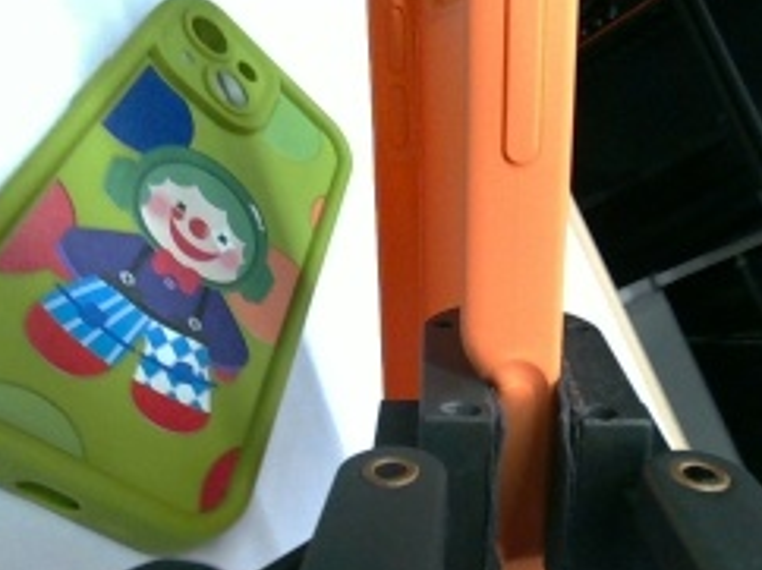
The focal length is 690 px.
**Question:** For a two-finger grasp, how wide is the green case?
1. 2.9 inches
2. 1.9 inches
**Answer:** 1

